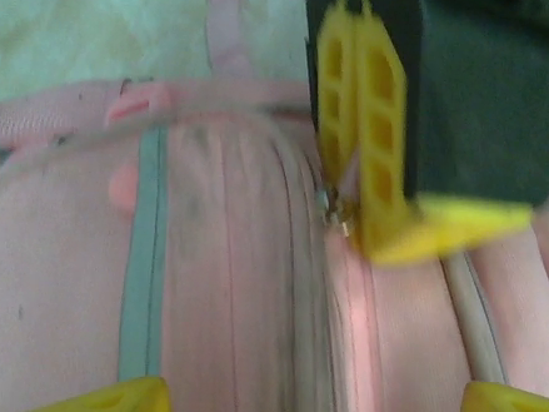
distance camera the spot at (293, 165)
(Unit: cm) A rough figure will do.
13 cm
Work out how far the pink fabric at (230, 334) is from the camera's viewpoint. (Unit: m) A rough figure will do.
0.13 m
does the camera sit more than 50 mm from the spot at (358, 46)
Yes
